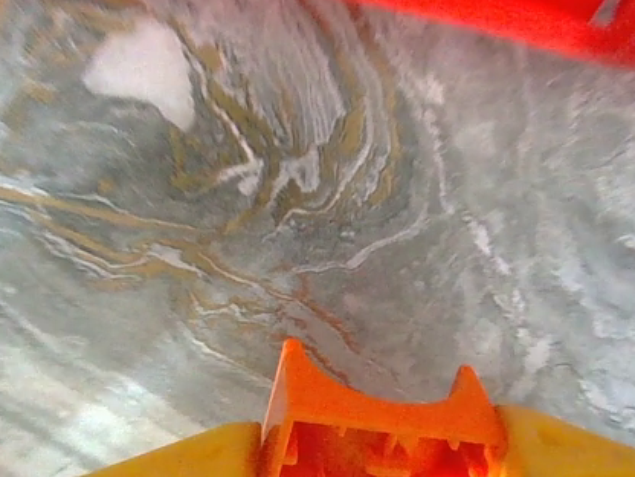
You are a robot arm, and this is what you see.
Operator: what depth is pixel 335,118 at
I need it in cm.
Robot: The depth is 12 cm.
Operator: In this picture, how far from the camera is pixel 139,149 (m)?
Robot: 0.12 m or so.
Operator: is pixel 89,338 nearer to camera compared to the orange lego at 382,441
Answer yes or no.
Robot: No.
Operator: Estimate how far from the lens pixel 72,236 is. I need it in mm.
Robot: It's about 124 mm away.
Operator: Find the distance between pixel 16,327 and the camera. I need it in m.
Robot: About 0.13 m.
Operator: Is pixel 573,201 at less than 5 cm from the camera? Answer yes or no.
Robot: No.
